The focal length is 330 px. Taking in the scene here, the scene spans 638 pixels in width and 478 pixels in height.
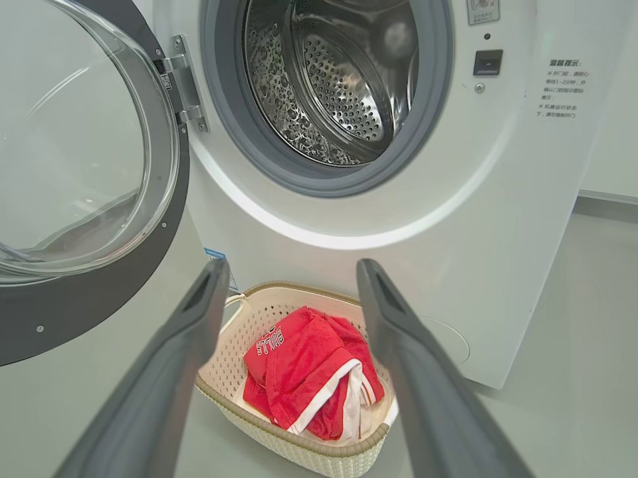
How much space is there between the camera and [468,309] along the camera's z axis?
0.453 m

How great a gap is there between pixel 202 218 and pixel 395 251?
0.369 metres

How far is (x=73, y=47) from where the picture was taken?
36.0 centimetres

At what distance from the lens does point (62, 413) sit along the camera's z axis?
1.714ft

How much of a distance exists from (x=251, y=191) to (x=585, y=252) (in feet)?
2.582

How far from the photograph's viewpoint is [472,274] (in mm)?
423

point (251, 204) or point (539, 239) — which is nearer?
point (539, 239)

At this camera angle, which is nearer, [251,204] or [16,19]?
[16,19]

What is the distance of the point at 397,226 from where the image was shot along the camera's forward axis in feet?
1.485

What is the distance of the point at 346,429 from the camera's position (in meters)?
0.441

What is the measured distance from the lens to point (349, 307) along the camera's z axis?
20.36 inches

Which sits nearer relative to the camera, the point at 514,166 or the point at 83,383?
the point at 514,166

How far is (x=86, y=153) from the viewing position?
40.0 centimetres

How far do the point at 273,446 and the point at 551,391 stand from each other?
444mm

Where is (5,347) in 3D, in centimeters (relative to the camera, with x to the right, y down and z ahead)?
(-31.4, 10.8, 27.6)

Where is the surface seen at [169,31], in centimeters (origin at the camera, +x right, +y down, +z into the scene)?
(-20.3, -28.4, 43.6)

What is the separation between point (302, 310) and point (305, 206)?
0.166 metres

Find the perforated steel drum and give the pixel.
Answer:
[340,87]
